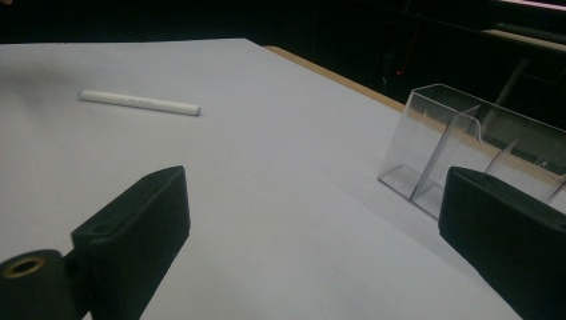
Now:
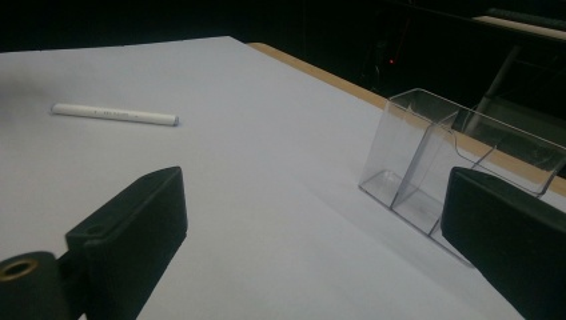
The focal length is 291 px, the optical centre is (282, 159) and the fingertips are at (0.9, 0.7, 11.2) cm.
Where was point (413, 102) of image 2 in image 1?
[433, 97]
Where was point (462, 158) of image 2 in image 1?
[477, 157]
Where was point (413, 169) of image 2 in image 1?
[431, 166]
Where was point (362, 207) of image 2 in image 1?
[382, 198]
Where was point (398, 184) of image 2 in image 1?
[417, 179]
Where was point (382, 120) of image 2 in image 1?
[402, 117]
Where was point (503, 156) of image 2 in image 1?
[518, 157]
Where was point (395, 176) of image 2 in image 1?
[413, 171]
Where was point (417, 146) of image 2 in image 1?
[435, 145]
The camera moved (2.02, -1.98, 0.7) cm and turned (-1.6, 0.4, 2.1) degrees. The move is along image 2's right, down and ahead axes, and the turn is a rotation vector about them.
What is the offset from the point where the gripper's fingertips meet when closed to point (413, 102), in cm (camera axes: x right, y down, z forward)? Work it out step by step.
Same point in image 1: (433, 97)
Lens distortion: small
Corrected for the turn = (433, 97) rotated by (1.6, -0.4, -2.1) degrees = (429, 83)
Disparity in y = 83 - 102 = -19 px
Pixels from centre = 83 - 159 = -76 px
Depth = (focal length × move down - pixels from centre × move ahead) / disparity = (291 × (-1.98) - (-76) × 0.7) / (-19) = (-576.18 - (-53.2)) / (-19) = -522.98 / (-19) = 27.5 cm
Right of the camera = (x - centre x) × depth / focal length = (413 - 282) × 27.5 / 291 = 12.4 cm
Down from the camera = (y - centre y) × depth / focal length = (102 - 159) × 27.5 / 291 = -5.4 cm
From the fingertips = (right, down, depth) - fingertips = (12.4, -5.4, 27.5) - (0.9, 0.7, 11.2) = (11.5, -6.1, 16.3) cm
Would closing now pinch that exact spot? no
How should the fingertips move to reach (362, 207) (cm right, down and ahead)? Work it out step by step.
Same point in image 1: (382, 198)
Lens distortion: small
Corrected for the turn = (382, 198) rotated by (1.6, -0.4, -2.1) degrees = (381, 186)
Disparity in y = 186 - 207 = -21 px
Pixels from centre = 186 - 159 = 27 px
Depth = (focal length × move down - pixels from centre × move ahead) / disparity = (291 × (-1.98) - 27 × 0.7) / (-21) = (-576.18 - 18.9) / (-21) = -595.08 / (-21) = 28.3 cm
Right of the camera = (x - centre x) × depth / focal length = (362 - 282) × 28.3 / 291 = 7.8 cm
Down from the camera = (y - centre y) × depth / focal length = (207 - 159) × 28.3 / 291 = 4.7 cm
From the fingertips = (right, down, depth) - fingertips = (7.8, 4.7, 28.3) - (0.9, 0.7, 11.2) = (6.9, 4.0, 17.1) cm
Would closing now pinch that exact spot? no
